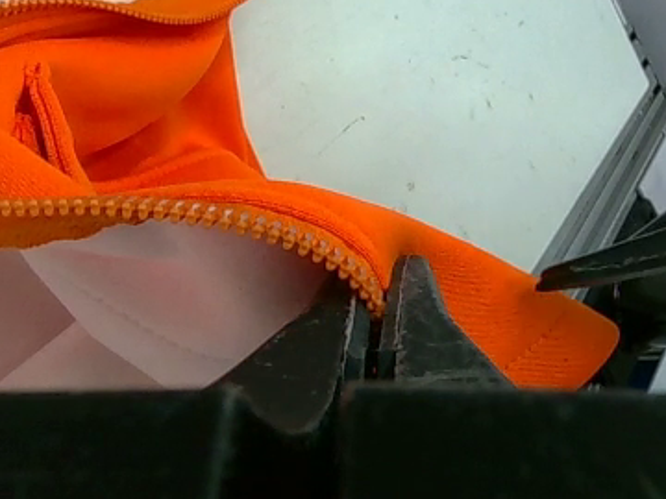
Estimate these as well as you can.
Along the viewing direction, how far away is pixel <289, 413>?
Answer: Pixel <289, 413> sits about 2.8 in away.
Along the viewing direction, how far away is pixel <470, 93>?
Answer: Pixel <470, 93> sits about 17.9 in away.
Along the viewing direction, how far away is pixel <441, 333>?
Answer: Pixel <441, 333> sits about 3.9 in away.
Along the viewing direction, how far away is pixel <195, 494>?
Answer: Pixel <195, 494> sits about 1.5 in away.
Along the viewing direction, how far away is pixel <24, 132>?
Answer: Pixel <24, 132> sits about 7.4 in away.
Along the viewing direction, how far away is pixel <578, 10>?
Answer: Pixel <578, 10> sits about 22.2 in away.
